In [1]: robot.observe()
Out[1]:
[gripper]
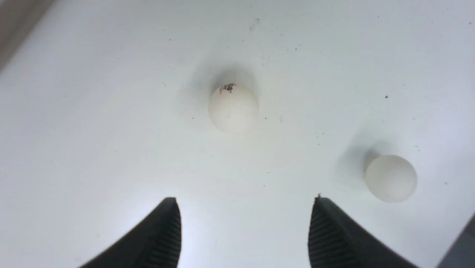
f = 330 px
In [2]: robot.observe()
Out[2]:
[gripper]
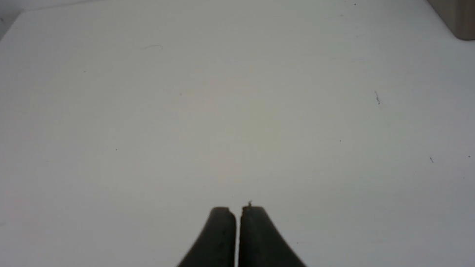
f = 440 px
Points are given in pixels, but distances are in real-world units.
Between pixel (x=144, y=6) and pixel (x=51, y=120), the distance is 21 cm.
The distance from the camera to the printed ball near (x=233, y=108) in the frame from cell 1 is 25 cm.
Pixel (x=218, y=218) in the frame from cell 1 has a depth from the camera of 28 cm.
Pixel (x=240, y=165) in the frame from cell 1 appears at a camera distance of 29 cm.
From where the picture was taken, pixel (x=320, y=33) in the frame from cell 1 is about 29 cm away.
